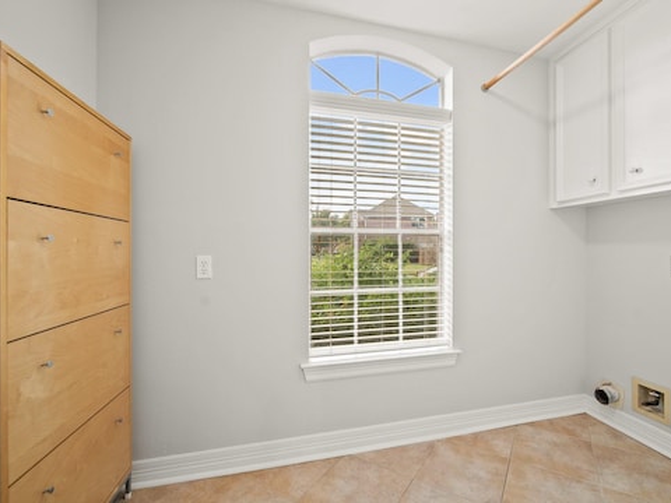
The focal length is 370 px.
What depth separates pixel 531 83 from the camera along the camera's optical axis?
2380mm

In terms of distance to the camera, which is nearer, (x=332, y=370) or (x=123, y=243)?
(x=123, y=243)

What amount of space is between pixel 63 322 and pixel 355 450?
154 cm

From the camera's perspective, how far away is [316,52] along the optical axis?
2202 millimetres

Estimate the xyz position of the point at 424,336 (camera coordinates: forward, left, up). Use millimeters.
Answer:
(2332, -577, -544)

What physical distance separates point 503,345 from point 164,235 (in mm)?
2109

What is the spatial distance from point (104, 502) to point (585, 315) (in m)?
2.84

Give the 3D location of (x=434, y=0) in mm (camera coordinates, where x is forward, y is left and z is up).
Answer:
(1940, -533, 1343)

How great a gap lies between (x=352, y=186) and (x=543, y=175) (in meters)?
1.32

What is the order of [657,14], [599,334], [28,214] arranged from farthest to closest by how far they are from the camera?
1. [599,334]
2. [657,14]
3. [28,214]

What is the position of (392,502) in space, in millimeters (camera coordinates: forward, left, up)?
(1657, -262, -1133)

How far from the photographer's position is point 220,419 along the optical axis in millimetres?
2002

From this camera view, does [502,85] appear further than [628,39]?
Yes

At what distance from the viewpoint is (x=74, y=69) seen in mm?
1775

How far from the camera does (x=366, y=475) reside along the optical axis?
73.7 inches

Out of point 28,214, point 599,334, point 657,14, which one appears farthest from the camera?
point 599,334

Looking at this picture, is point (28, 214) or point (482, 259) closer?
point (28, 214)

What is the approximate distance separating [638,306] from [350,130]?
204cm

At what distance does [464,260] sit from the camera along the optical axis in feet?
7.50

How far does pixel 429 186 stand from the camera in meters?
2.34

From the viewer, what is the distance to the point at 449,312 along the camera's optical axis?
7.55 ft

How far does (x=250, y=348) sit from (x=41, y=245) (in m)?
1.07

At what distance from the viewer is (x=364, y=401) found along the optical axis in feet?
7.06
